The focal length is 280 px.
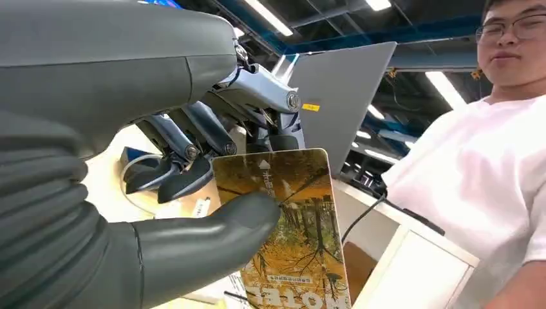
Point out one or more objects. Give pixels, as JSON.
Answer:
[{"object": "card", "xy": [302, 239]}]

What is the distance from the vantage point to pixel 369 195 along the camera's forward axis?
41.2 centimetres
